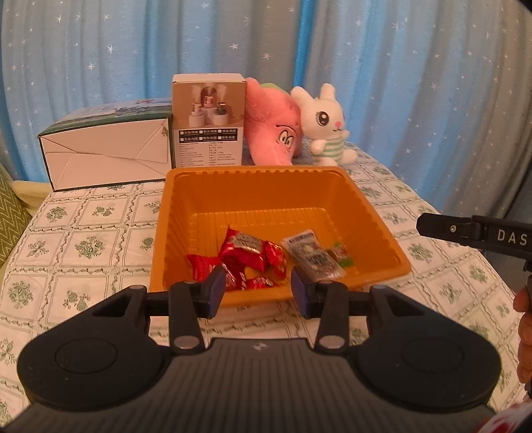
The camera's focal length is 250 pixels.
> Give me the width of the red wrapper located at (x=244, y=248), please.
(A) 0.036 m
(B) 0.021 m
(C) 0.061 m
(A)
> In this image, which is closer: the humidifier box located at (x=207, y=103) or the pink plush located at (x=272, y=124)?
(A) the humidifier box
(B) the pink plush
(A)
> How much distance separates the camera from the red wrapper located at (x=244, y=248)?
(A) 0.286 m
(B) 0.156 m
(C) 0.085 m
(A)
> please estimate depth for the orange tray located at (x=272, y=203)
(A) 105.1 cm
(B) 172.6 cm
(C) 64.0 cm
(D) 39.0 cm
(D)
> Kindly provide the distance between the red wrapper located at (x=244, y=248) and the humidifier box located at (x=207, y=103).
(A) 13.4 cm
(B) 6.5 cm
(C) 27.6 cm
(C)
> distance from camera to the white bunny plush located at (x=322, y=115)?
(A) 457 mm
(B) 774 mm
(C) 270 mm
(A)
